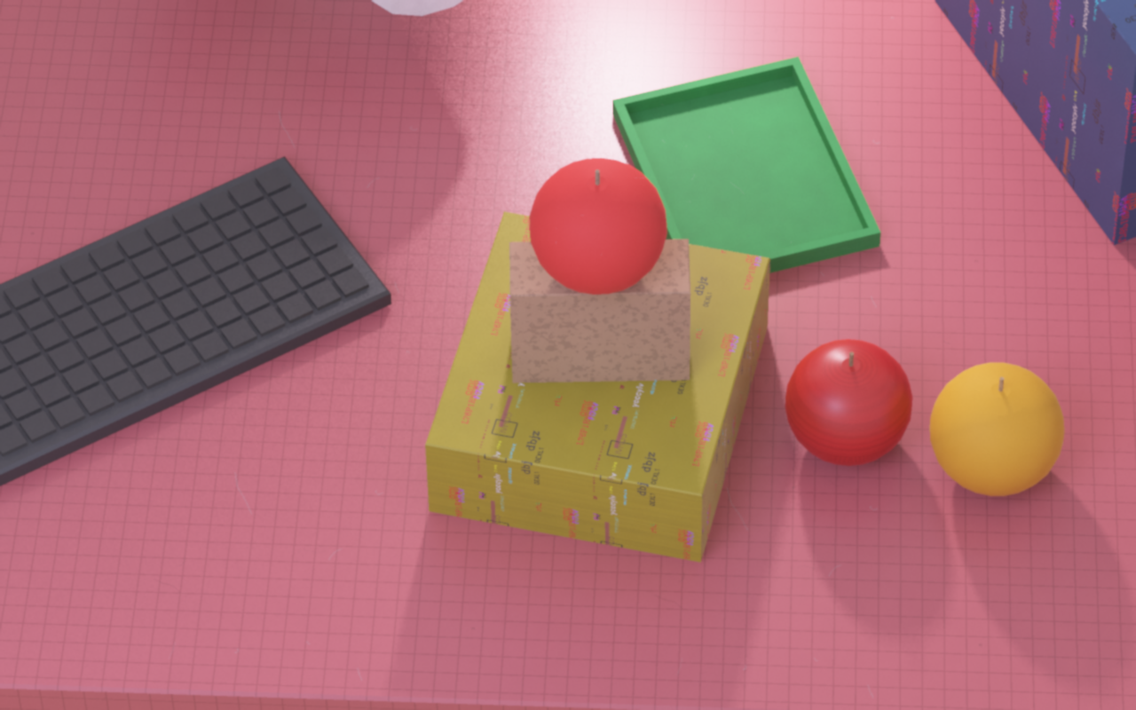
Along the viewing direction, how far away is the spot at 652,264? Answer in cm. No need to be exact.
roughly 253 cm
Please tell me the depth of the box at 600,324 as seen from the camera. Answer in cm. No need to be exact.
roughly 258 cm
How far does the camera sit from the keyboard at 170,311? Answer in cm. No need to be exact.
roughly 272 cm
How far is the tray at 749,166 from where the picture was taken? Answer in cm. No need to be exact.
roughly 280 cm
Estimate how far from the lens the spot at 595,447 is. Answer in cm. No need to be exact.
roughly 259 cm
depth from camera for the spot at 992,426
Answer in cm. No need to be exact.
roughly 259 cm
